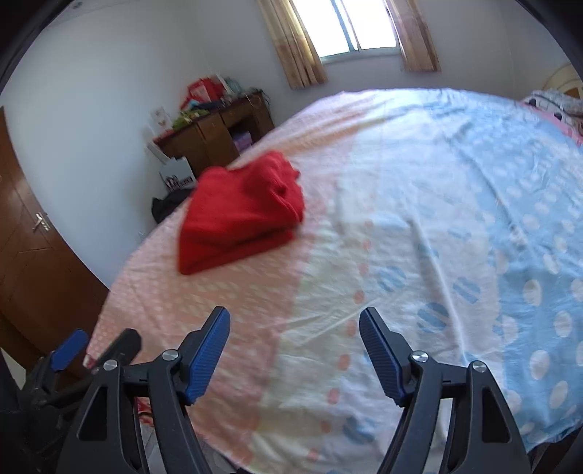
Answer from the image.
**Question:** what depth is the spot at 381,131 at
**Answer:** 52.0 cm.

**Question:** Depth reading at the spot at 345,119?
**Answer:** 68.7 cm.

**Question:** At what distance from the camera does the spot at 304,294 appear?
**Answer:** 24.1 cm.

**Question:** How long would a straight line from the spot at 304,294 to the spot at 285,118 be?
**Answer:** 243.4 cm.

